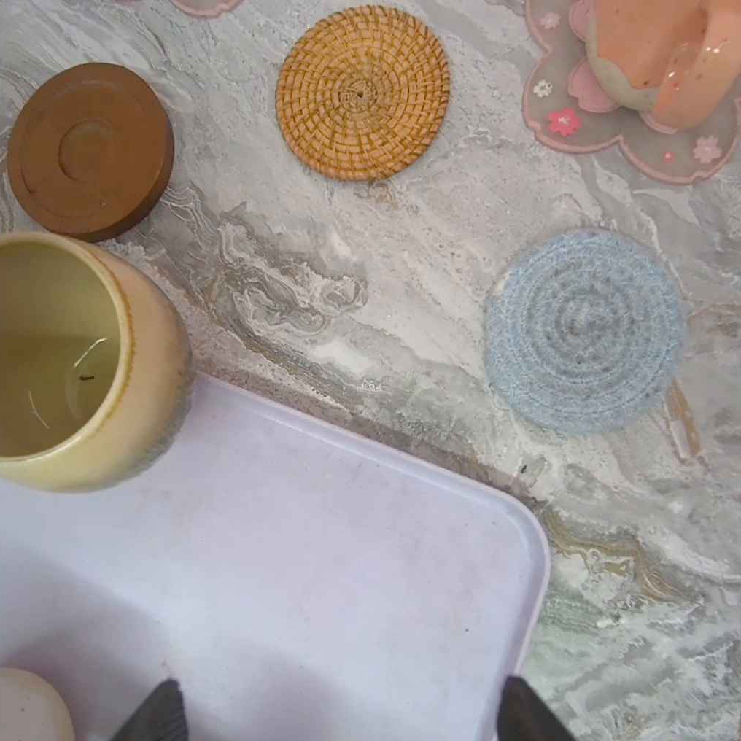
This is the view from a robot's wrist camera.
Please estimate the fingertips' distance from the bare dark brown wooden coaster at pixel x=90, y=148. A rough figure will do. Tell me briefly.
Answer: 35 centimeters.
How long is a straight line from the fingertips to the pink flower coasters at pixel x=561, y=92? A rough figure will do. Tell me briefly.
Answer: My estimate: 34 centimeters.
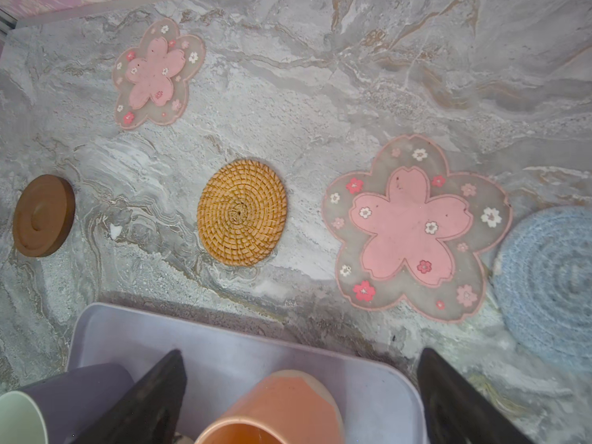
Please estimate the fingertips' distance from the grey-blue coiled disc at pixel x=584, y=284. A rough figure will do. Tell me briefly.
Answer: 23 centimeters.
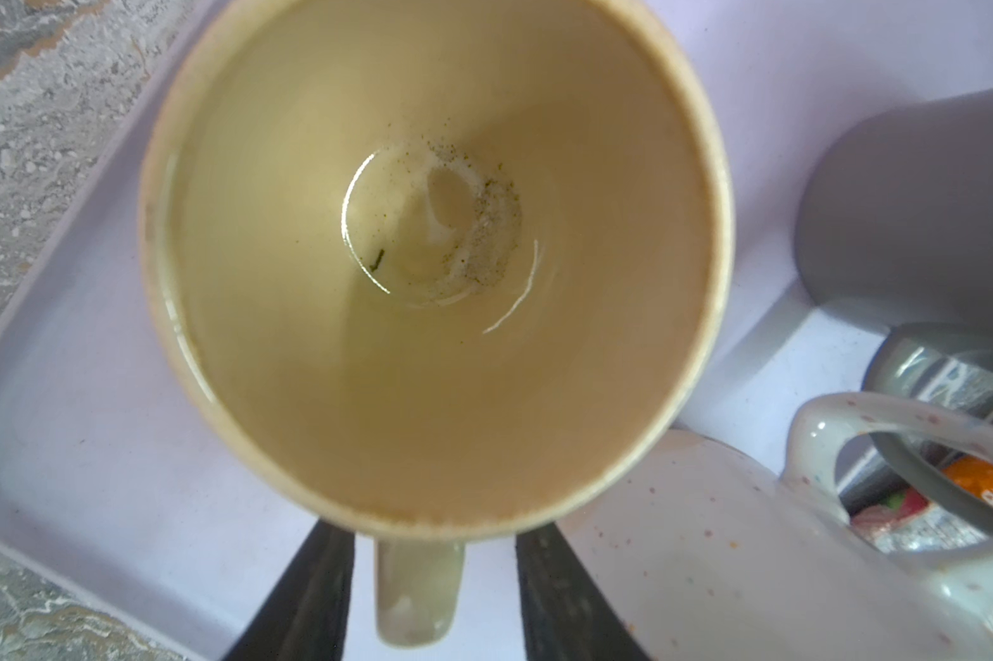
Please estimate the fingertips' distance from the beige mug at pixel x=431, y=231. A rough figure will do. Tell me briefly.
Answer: 7 centimeters.
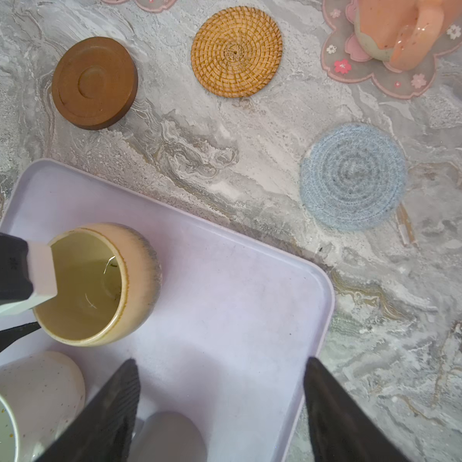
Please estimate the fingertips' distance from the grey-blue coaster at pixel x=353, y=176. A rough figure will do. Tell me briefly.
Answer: 25 centimeters.
